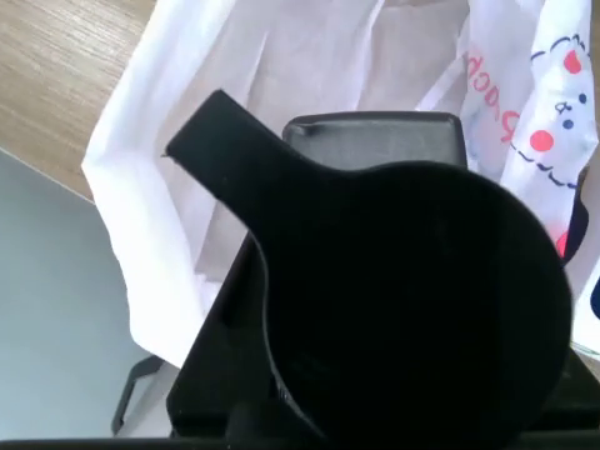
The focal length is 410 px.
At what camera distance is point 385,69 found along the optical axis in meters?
0.262

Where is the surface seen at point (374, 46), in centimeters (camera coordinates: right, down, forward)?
(4.8, -11.5, 26.2)

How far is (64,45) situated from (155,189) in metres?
0.181

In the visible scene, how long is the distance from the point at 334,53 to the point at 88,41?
19.5cm

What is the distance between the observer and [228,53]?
0.272 m

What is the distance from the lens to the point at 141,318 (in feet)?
0.635

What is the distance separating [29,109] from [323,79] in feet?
0.745

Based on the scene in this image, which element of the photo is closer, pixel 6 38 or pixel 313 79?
pixel 313 79

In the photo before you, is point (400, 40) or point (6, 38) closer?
point (400, 40)

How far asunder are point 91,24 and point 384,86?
0.765ft

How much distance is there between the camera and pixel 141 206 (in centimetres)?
22.1

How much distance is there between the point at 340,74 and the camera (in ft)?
0.855

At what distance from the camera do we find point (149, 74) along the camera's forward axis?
0.789 feet

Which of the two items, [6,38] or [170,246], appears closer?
[170,246]

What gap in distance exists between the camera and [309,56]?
0.270 m

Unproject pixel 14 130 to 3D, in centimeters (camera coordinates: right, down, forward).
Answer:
(-21.5, -7.1, 31.9)

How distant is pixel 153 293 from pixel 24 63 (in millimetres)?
251

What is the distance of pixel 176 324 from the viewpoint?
0.635 ft

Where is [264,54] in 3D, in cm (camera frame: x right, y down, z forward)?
(-2.4, -11.6, 27.9)

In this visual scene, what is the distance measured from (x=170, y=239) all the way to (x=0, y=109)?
0.214 metres

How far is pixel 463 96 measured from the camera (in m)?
0.250
